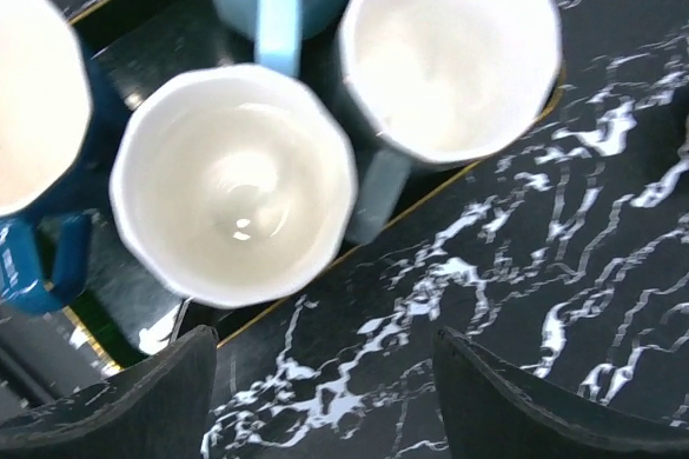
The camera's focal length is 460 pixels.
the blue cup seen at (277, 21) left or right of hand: left
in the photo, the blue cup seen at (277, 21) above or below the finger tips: above
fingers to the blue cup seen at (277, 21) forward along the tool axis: 101 millimetres
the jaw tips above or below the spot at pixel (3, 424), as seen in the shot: above
